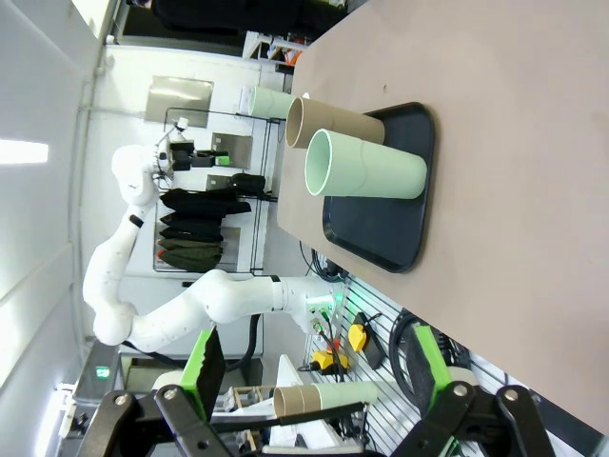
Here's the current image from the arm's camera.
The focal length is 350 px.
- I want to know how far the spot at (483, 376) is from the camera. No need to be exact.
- 504 millimetres
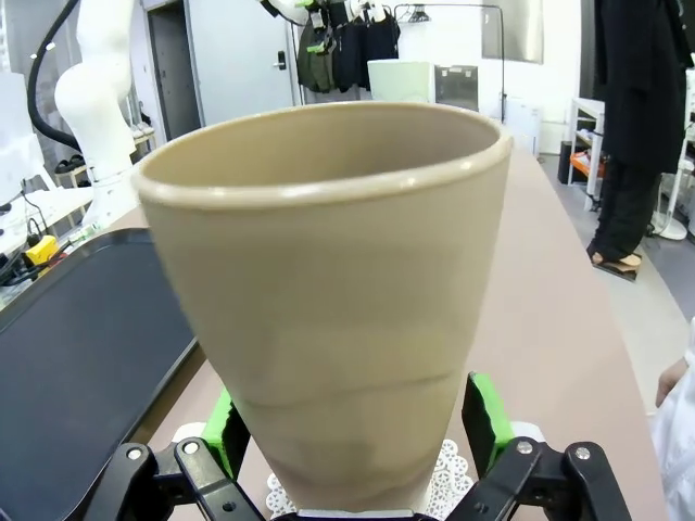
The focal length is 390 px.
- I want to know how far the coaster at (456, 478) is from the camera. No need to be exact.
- 166 millimetres
